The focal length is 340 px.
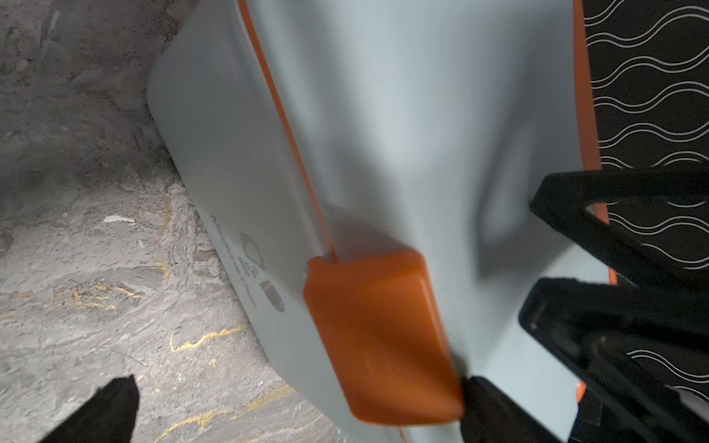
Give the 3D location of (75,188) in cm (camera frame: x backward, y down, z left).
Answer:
(-14.6, -1.5, 13.7)

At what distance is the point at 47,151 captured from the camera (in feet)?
0.451

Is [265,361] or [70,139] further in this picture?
[265,361]

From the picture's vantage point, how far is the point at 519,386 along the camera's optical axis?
144mm

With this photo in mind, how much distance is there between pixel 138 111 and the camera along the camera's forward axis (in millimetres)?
165

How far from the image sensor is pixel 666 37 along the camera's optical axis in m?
0.487

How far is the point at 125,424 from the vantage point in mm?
86

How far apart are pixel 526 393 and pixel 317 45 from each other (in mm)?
144

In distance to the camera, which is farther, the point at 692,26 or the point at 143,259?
the point at 692,26

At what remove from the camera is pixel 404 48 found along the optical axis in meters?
0.081

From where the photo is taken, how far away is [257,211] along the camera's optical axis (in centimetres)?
12.8

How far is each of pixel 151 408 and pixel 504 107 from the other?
0.215 meters

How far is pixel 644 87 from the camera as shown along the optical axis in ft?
1.691

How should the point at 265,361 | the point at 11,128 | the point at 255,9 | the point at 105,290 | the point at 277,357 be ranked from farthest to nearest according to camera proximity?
the point at 265,361 → the point at 277,357 → the point at 105,290 → the point at 11,128 → the point at 255,9

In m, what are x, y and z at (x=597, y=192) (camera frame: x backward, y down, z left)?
(-0.125, -0.009, -0.077)

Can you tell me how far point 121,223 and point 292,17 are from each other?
0.147 metres

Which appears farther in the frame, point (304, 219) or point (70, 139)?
point (70, 139)

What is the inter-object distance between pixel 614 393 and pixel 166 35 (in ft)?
0.772

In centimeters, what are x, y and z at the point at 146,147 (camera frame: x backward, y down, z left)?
(-16.8, -3.8, 11.4)

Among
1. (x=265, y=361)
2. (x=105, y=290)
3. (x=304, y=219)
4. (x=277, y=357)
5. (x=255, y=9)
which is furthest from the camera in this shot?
(x=265, y=361)

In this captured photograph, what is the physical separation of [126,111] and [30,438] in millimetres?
154

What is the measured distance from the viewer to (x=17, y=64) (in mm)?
128

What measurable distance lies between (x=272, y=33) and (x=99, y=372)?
17.9cm
